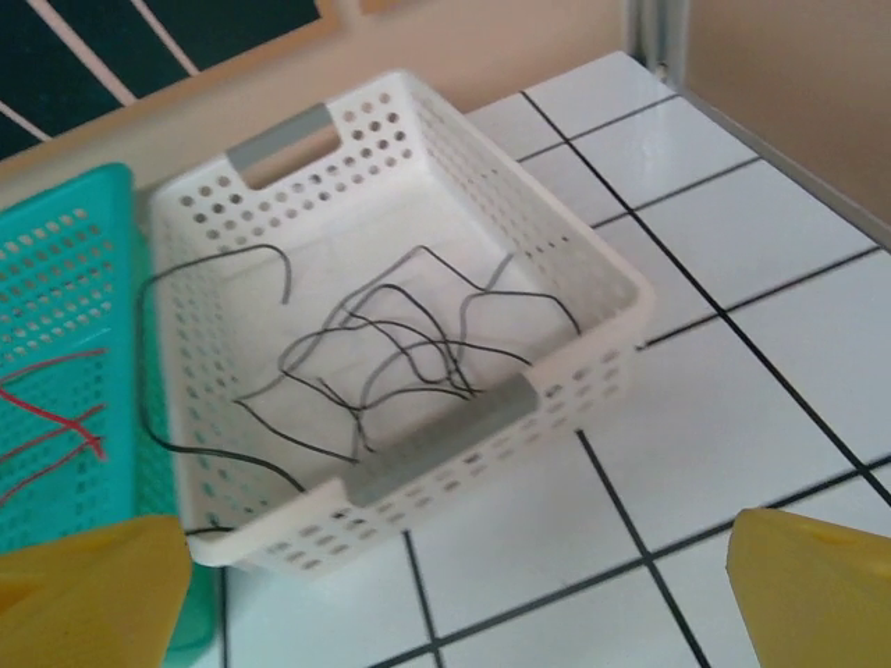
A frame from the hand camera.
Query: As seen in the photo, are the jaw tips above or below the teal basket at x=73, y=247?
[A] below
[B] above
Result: [A] below
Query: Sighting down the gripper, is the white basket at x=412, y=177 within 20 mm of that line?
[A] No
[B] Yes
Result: [A] No
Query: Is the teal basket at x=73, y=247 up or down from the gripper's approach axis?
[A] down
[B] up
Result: [A] down
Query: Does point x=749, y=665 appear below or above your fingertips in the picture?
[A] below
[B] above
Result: [A] below
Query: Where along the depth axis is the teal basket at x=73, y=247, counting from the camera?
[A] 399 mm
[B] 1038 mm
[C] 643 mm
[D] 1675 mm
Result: [A] 399 mm
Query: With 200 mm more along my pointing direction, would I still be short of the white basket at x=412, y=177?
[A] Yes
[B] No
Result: [A] Yes
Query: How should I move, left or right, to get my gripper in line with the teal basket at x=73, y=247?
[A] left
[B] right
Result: [A] left
